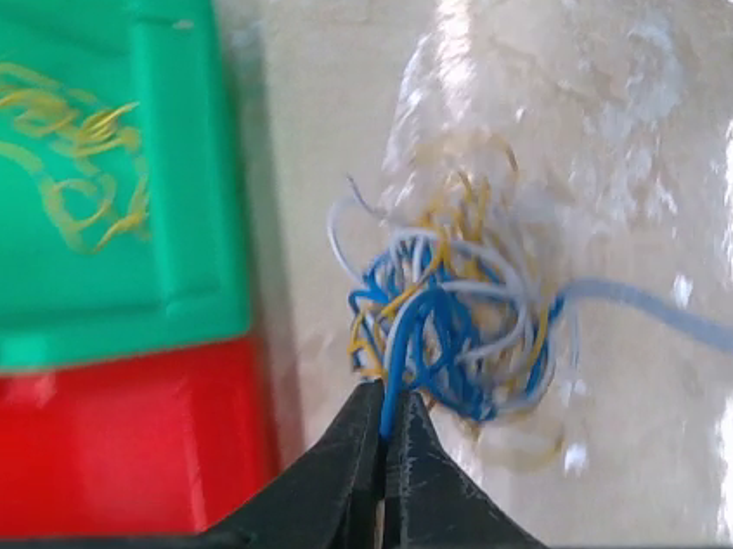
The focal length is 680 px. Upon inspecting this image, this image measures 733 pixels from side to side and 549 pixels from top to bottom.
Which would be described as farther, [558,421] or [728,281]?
[558,421]

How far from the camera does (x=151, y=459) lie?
288 millimetres

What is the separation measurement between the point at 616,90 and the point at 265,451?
0.18 m

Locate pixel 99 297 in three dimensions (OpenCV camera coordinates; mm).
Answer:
(-108, 9, 285)

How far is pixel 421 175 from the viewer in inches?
9.61

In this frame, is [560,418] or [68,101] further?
[68,101]

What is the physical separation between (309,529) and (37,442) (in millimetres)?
272

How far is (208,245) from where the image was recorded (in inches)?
9.12

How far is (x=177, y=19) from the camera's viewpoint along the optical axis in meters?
0.23

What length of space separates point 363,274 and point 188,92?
87 millimetres

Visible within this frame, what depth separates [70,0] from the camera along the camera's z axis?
0.710 ft

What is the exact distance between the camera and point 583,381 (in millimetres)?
232

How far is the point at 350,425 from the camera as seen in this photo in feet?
0.38

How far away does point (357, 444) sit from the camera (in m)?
0.11

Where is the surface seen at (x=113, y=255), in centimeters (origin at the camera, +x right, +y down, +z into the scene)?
(-10.1, -0.7, 28.2)

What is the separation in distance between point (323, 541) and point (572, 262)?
0.592ft

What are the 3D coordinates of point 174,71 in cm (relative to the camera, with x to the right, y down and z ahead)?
(-6.2, -6.6, 22.7)

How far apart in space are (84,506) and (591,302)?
232 millimetres

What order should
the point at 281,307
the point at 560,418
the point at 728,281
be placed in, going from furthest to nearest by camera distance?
the point at 281,307 → the point at 560,418 → the point at 728,281

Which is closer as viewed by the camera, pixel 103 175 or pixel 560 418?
pixel 560 418

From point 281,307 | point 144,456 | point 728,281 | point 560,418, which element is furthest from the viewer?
point 144,456

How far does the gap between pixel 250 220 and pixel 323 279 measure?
37 millimetres

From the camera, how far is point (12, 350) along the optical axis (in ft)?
0.67
